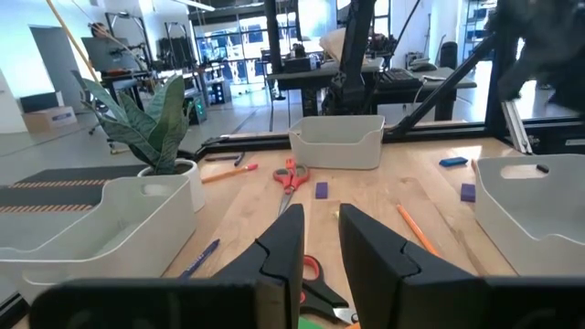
Which side of the photo is the blue eraser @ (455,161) on, right or left?
Options: left | right
=> right
For someone looking through this camera's viewfinder, is the blue eraser on their left or right?
Options: left | right
=> right
